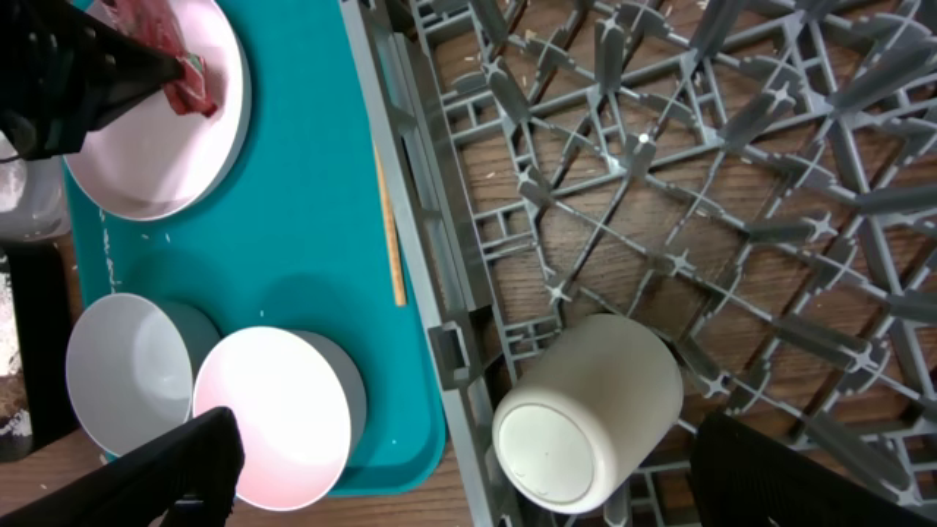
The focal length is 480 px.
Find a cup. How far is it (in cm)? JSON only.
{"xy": [587, 415], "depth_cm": 18.2}
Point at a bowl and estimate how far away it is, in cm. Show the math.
Pixel: (278, 374)
Edge pixels: (242, 330), (329, 491)
Size in pixels = √((329 - 242)² + (491 - 330)²) = 183 px
Actual size ≈ 11.7 cm
Depth = focal length · actual size / size in pixels = 480 · 11.7 / 183 = 30.7 cm
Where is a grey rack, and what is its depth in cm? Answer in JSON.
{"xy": [870, 100], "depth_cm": 22.5}
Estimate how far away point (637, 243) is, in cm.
27.6
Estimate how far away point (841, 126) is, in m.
0.242
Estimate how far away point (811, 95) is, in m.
0.245
